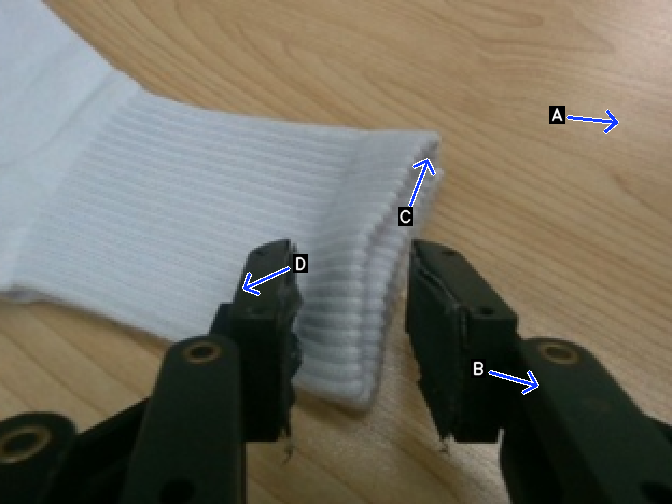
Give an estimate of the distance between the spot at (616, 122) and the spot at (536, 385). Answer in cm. 11.7 centimeters
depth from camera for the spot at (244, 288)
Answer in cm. 7.8 centimeters
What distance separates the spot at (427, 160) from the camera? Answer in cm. 12.1 centimeters
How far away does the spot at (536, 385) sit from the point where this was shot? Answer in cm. 6.4 centimeters
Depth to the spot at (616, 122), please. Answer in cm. 14.6 centimeters
